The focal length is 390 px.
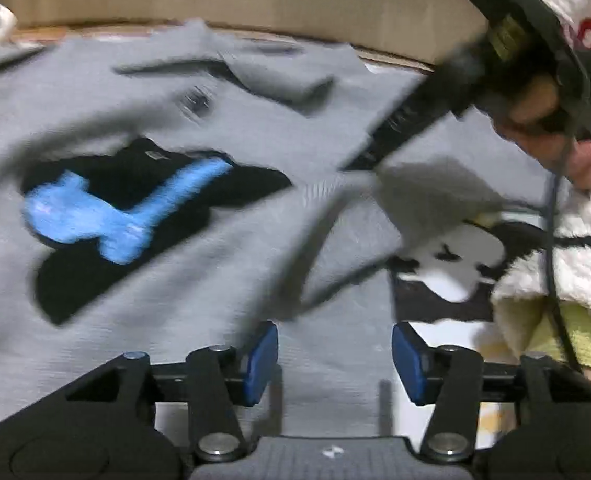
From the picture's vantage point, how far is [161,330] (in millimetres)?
204

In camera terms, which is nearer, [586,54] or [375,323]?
[586,54]

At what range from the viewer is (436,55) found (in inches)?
20.50

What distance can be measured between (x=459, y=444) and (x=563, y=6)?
0.59 meters

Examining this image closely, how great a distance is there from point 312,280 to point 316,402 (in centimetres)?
7.5

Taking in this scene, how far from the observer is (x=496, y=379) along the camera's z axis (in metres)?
0.09

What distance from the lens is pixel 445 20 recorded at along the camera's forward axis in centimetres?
47.4

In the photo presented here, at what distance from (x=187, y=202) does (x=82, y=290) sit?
0.294ft

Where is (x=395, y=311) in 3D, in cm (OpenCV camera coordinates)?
(6.3, 4.6, 24.0)

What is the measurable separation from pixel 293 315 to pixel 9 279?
0.620ft

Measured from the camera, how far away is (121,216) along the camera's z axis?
0.24m

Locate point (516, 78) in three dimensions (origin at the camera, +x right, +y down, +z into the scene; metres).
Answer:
(0.111, -0.083, 0.163)

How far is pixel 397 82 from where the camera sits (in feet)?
1.28

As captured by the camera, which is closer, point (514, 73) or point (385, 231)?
point (514, 73)

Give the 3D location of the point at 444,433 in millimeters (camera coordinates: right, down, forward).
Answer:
(27, 36, 61)

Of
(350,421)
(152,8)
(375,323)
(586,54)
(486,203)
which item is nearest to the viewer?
(586,54)

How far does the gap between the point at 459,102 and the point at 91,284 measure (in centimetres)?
23.0

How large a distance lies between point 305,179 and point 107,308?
0.17m

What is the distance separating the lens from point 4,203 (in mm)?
226

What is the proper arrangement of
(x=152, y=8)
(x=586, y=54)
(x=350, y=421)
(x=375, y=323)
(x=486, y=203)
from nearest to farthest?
(x=586, y=54)
(x=350, y=421)
(x=375, y=323)
(x=486, y=203)
(x=152, y=8)

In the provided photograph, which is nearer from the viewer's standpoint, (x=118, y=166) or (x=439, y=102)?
(x=439, y=102)

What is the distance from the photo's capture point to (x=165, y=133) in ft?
1.02

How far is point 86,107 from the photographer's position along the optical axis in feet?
0.92
